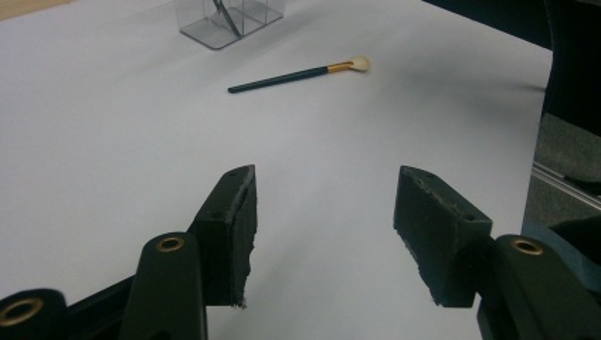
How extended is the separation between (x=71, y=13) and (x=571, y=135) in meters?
1.885

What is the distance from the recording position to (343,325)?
0.593 feet

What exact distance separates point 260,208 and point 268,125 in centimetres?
8.5

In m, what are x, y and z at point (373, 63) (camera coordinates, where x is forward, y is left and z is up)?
(0.359, -0.085, 0.125)

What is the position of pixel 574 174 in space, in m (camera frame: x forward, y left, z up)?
(1.275, -1.145, -0.020)

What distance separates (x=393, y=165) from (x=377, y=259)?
90mm

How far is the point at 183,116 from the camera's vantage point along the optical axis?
26.3 cm

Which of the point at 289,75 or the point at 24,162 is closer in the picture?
the point at 24,162

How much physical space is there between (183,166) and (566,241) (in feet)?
1.415

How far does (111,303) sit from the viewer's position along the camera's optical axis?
0.062 meters

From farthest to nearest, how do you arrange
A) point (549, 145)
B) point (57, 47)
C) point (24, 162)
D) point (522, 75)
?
point (549, 145) > point (522, 75) > point (57, 47) > point (24, 162)

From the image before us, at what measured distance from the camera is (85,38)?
30.9cm

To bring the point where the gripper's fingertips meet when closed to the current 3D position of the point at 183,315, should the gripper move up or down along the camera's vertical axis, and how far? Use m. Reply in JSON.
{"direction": "down", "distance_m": 0.016}

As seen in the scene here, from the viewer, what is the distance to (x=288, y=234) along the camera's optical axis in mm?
211

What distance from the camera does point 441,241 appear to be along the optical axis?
7.5cm

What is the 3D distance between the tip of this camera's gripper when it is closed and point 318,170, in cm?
13.6

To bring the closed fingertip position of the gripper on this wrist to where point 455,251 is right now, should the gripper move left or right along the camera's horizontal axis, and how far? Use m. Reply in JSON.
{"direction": "right", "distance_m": 0.026}

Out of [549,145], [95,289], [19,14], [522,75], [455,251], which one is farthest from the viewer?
[549,145]

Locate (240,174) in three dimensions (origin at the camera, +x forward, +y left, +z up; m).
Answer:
(0.094, 0.018, -0.001)

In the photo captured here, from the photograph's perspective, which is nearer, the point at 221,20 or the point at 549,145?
the point at 221,20

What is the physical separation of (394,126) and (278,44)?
0.541ft

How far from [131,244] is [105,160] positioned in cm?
7.4

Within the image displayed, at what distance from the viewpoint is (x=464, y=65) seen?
387 mm

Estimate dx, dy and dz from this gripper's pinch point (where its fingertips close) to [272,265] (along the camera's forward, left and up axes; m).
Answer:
(0.083, 0.027, -0.053)

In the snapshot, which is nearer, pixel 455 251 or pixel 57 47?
pixel 455 251

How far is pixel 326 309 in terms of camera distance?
0.606 ft

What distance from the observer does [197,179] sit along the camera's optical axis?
0.746 feet
